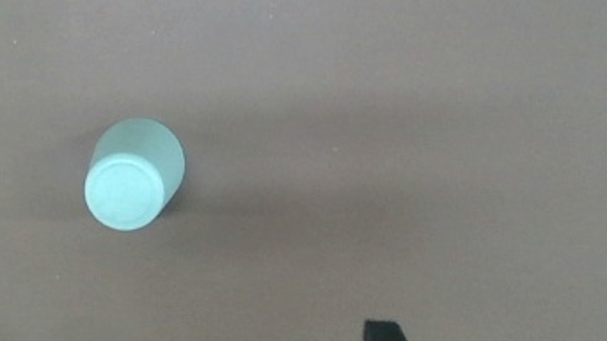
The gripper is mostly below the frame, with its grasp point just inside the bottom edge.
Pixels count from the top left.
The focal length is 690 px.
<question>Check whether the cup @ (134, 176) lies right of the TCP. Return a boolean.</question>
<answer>False</answer>
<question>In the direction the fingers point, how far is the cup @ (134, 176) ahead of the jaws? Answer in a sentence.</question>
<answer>Depth-wise, along the approach, the cup @ (134, 176) lies in front of the fingers by 0.314 m.</answer>
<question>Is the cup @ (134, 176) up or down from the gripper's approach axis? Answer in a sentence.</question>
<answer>In the gripper frame, the vertical direction toward the cup @ (134, 176) is down.</answer>
